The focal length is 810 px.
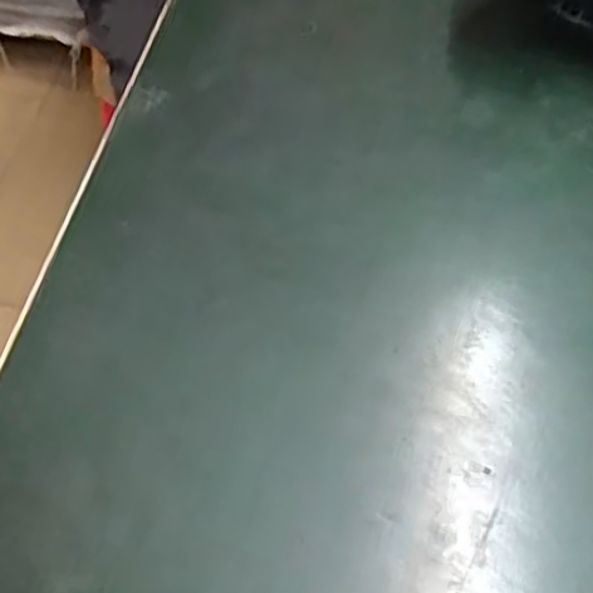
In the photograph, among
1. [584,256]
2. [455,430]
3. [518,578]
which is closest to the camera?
[518,578]

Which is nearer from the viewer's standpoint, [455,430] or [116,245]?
[455,430]

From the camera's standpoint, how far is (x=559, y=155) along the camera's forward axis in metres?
0.309

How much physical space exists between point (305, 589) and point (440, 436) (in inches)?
2.28

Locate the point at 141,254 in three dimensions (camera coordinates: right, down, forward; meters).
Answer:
(-0.055, -0.015, 0.295)

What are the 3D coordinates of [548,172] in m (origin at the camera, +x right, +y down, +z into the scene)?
(0.095, -0.047, 0.305)

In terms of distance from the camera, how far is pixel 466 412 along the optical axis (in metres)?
0.235

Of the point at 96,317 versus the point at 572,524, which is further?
the point at 96,317

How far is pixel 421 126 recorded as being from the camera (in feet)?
1.083

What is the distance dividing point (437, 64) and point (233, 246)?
0.132 m

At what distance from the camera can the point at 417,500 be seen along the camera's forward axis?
219 millimetres

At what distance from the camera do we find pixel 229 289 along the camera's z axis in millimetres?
288

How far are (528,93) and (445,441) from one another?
6.56 inches

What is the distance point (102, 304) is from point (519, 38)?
21.0 cm

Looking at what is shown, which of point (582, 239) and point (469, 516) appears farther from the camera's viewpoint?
point (582, 239)

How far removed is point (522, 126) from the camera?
1.050 ft

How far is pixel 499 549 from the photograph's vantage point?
0.679 ft

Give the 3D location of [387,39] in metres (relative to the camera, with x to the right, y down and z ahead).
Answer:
(0.043, -0.120, 0.386)

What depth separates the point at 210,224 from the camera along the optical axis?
308mm

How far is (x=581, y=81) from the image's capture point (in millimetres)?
331

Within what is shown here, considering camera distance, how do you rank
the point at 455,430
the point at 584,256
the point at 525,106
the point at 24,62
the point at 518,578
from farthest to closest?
the point at 24,62, the point at 525,106, the point at 584,256, the point at 455,430, the point at 518,578

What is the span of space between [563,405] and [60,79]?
1.617 metres

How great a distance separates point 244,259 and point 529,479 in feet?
0.428
